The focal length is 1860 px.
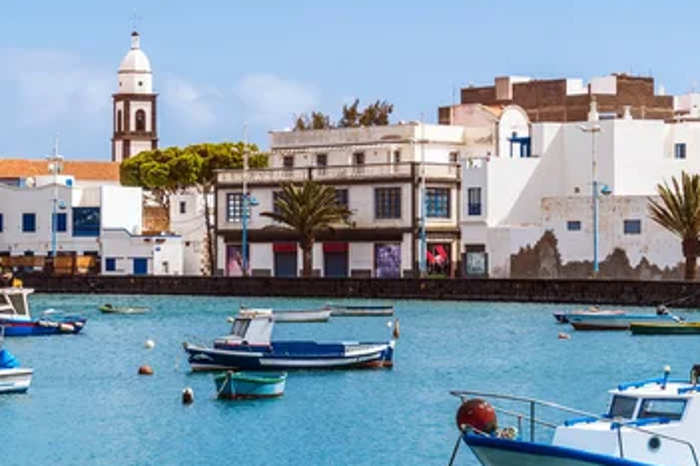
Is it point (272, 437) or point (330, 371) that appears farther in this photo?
point (330, 371)

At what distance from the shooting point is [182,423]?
154ft

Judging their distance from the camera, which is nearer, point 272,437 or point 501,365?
point 272,437

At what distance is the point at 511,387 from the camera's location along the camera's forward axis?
5445cm

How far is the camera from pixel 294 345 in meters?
58.4

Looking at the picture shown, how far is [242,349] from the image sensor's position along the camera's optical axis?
57094mm

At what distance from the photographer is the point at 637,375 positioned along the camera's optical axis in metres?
57.2

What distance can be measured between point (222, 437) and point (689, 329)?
35.2m

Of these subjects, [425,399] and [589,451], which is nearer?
[589,451]

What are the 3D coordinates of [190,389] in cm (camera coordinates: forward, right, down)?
(5361, -460, 452)

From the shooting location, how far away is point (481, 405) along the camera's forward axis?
2900 cm

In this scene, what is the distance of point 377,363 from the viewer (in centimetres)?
5981

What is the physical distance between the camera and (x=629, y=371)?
59030mm

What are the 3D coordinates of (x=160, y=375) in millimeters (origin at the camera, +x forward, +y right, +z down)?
(59665, -6084, 4579)

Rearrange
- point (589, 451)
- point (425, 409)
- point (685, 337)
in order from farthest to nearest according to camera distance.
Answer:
point (685, 337)
point (425, 409)
point (589, 451)

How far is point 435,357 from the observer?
65.0 metres

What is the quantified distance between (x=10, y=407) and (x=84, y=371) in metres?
12.0

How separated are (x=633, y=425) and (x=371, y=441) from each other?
1362 centimetres

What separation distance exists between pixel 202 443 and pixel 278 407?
683cm

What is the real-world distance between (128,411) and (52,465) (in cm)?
986

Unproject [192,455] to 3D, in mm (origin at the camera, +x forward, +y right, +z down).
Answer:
(41052, -3478, 4909)

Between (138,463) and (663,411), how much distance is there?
46.1 ft

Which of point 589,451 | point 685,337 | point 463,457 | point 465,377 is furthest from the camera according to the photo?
point 685,337
